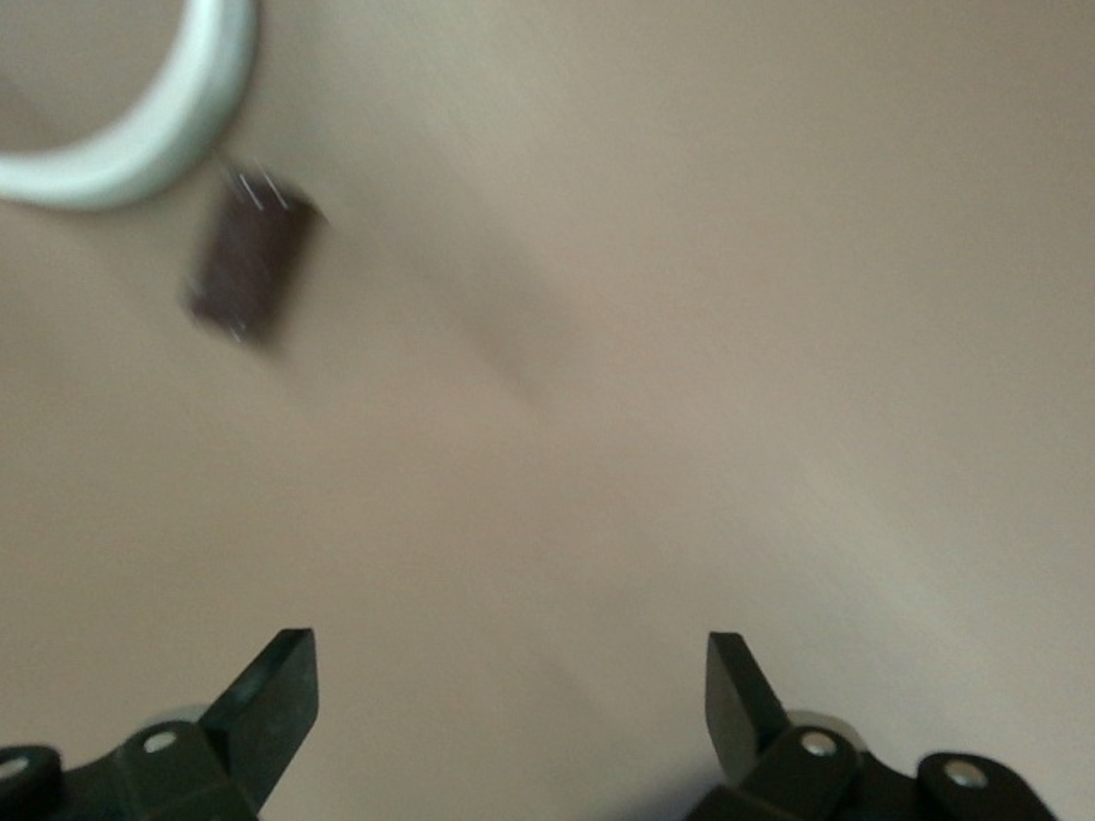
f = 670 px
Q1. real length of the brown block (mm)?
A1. 65

